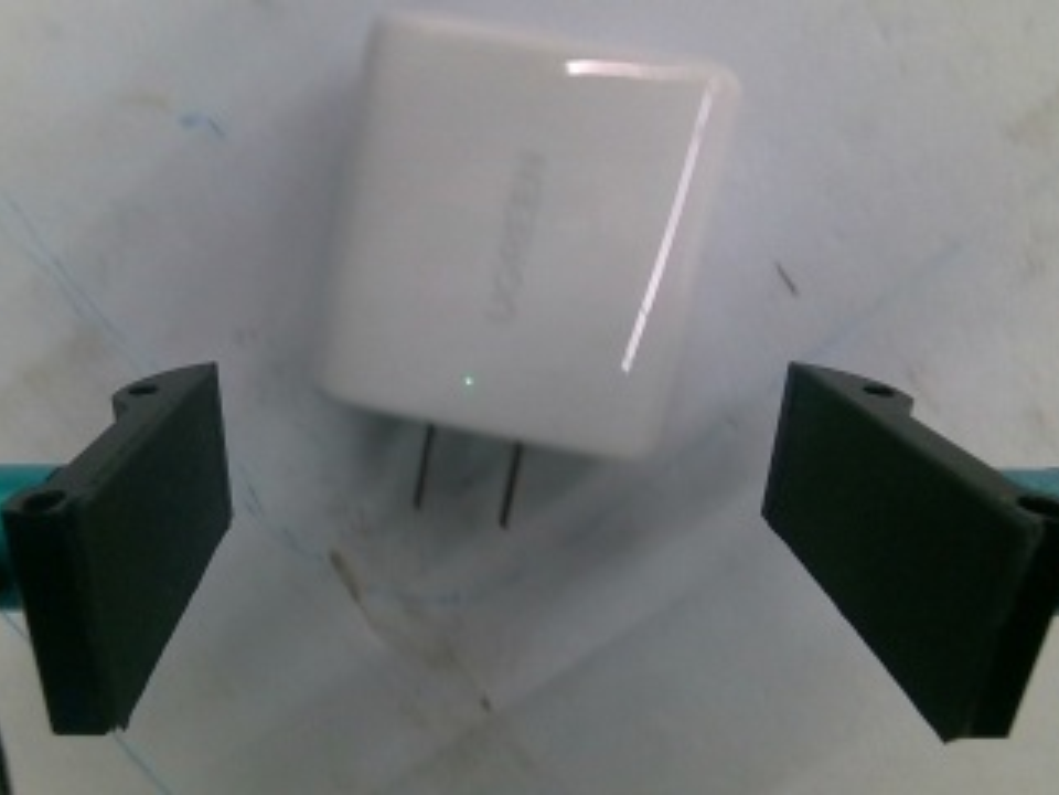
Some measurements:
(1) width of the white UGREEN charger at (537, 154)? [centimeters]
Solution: In reality, the white UGREEN charger at (537, 154) is 4.2 cm wide.
